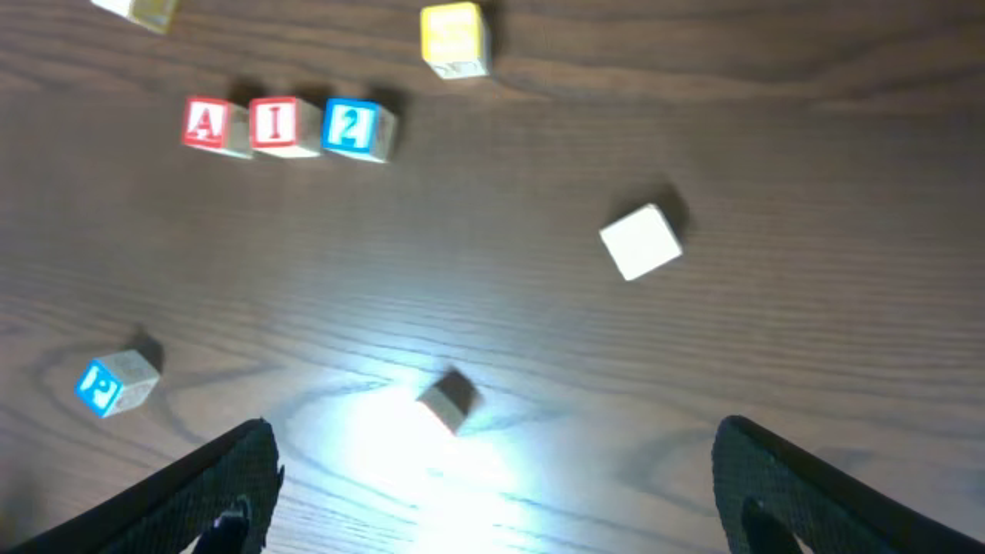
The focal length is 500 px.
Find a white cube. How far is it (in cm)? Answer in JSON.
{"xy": [637, 237], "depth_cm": 25.7}
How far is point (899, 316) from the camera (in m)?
0.260
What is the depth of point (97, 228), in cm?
36.3
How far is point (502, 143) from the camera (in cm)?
29.9
